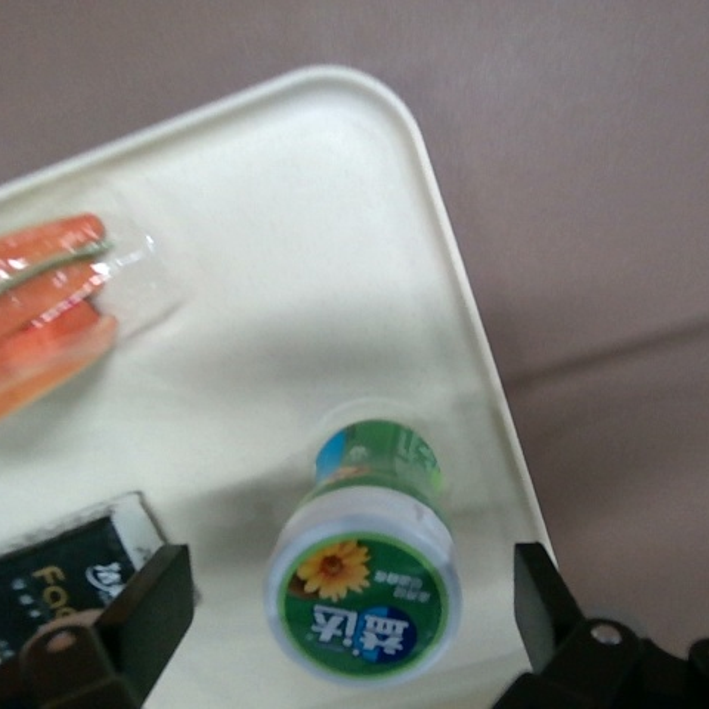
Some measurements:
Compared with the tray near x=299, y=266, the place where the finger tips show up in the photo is lower.
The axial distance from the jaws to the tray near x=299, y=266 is 0.07 m.
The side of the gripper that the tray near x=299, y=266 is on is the left.
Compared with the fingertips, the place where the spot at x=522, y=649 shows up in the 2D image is lower.
